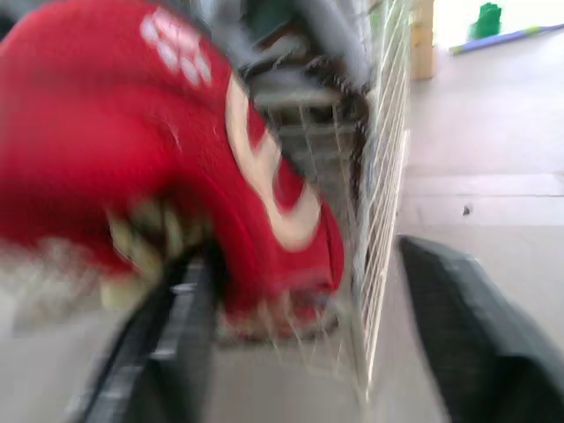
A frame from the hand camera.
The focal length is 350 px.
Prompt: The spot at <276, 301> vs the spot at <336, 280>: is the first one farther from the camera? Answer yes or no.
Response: No

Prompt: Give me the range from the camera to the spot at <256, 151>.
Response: 0.092 m

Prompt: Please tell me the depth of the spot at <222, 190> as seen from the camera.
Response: 0.082 m

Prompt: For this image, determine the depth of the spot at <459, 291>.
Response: 0.071 m

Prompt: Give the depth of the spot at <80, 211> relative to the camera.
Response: 0.076 m

